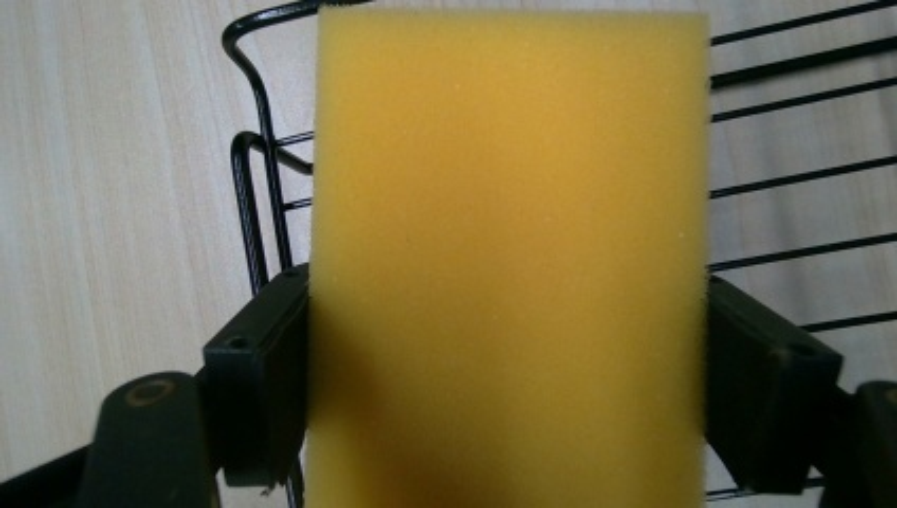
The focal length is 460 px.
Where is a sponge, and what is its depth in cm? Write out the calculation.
Location: (508, 255)
Opposite edges: (312, 257), (705, 262)
Apparent size = sqrt((705 - 312)^2 + (262 - 257)^2) = 393 px
Real size: about 6.0 cm
Depth = focal length * real size / apparent size = 460 * 6.0 / 393 = 7.0 cm
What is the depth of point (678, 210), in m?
0.068
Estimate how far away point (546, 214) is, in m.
0.067
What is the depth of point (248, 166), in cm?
11.5
